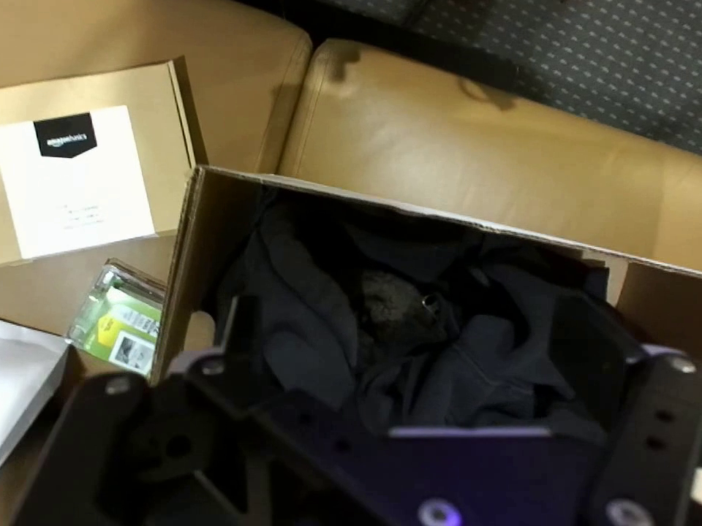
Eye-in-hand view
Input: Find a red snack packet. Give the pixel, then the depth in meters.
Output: Not in frame
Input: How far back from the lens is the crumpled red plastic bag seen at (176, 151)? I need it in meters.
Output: Not in this picture
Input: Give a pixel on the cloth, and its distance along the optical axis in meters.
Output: (308, 328), 0.337 metres
